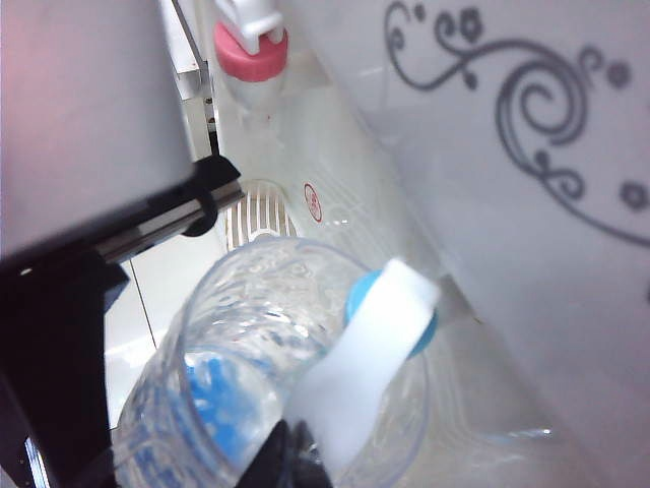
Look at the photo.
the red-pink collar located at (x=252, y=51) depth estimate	151mm
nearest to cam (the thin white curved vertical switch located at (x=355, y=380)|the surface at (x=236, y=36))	The thin white curved vertical switch located at (x=355, y=380)
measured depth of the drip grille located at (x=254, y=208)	355mm
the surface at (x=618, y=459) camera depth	67mm
